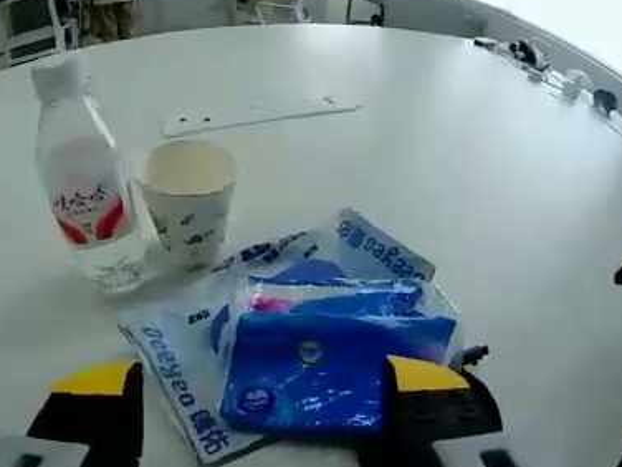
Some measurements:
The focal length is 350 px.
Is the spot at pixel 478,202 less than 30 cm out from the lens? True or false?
false
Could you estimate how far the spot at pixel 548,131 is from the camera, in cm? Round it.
It's about 63 cm away.
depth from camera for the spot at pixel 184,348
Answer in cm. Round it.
The depth is 20 cm.
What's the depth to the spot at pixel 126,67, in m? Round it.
0.58 m or so.
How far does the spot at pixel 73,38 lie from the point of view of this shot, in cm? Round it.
Roughly 184 cm.
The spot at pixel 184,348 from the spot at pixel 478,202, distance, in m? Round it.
Looks like 0.35 m.
